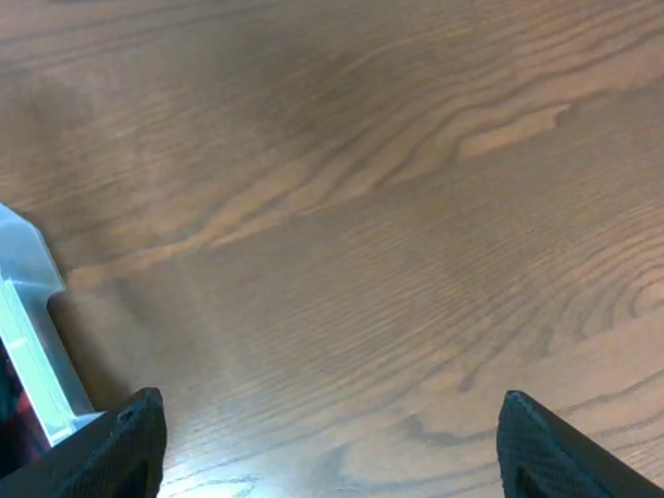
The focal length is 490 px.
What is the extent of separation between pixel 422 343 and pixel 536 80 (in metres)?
0.26

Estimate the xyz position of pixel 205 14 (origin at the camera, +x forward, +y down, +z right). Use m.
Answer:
(0.428, -0.208, -0.112)

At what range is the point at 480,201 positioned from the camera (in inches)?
16.52

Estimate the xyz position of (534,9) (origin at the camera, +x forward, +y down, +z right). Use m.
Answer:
(0.459, -0.227, 0.193)

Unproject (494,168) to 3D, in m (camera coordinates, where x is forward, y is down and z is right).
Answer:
(0.426, -0.071, 0.142)

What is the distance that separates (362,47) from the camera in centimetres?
43.6

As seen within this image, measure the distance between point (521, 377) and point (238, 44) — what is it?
37.2 centimetres

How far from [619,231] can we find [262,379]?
334mm

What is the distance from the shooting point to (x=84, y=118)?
1.321 ft

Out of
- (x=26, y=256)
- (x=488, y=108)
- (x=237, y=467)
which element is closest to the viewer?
(x=26, y=256)

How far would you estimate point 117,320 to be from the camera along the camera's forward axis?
1.238ft

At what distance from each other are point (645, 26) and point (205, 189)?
0.45 metres

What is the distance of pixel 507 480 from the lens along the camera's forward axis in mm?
90

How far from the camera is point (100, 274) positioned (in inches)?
15.05

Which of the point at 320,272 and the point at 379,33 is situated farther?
the point at 379,33

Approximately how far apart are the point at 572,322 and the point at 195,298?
12.32 inches

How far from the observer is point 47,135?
397 mm

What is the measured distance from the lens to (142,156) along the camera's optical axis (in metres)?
0.40

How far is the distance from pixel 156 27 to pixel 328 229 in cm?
23.3

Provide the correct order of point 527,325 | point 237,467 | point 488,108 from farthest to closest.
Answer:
point 488,108, point 527,325, point 237,467

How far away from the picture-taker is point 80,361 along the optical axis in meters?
0.37

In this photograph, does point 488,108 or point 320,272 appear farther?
point 488,108

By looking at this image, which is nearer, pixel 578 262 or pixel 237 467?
pixel 237 467
